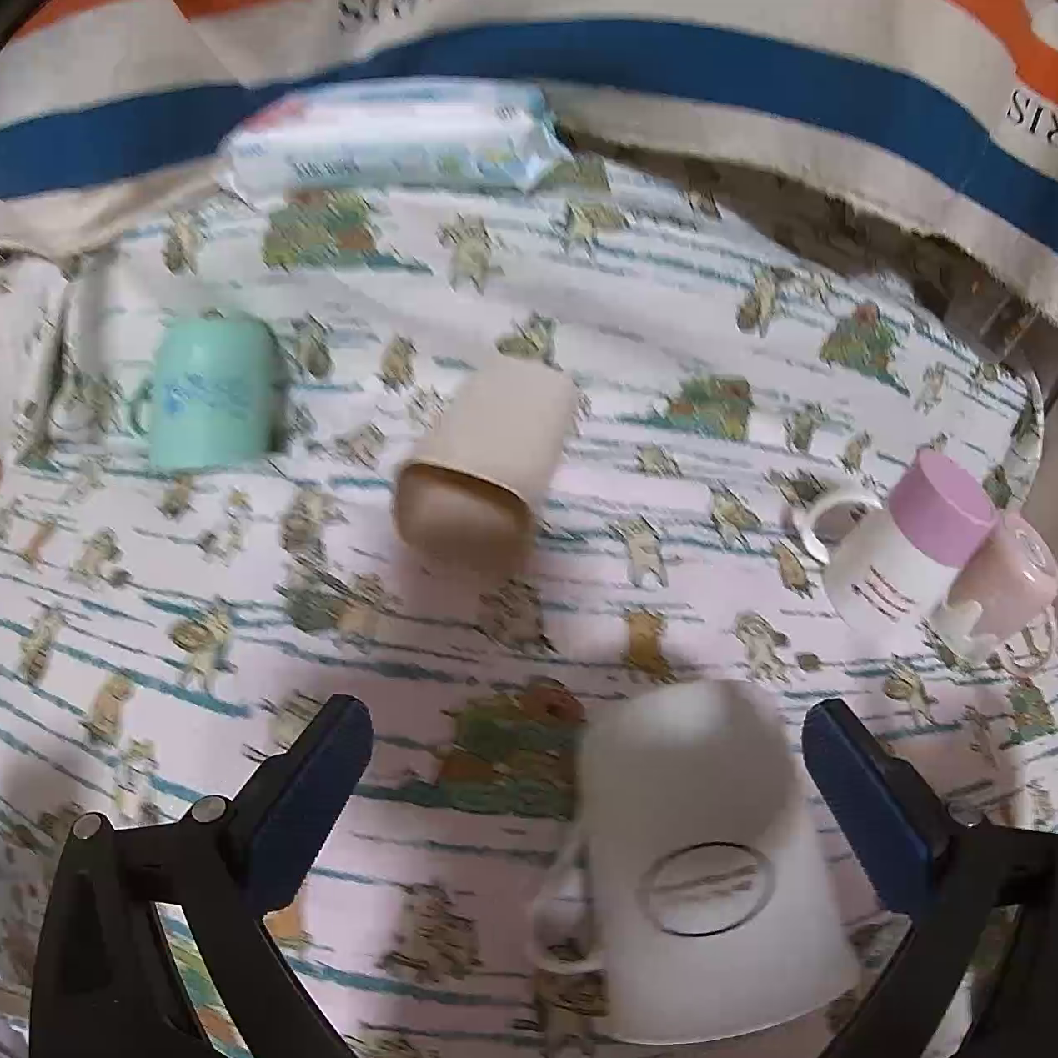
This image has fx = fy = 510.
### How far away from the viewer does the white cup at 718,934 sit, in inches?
4.1in

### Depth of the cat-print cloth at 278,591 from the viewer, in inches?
8.5in

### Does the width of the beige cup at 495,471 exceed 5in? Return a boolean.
false

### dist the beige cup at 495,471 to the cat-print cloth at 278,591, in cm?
12.3cm

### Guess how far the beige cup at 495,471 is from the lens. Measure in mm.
209mm

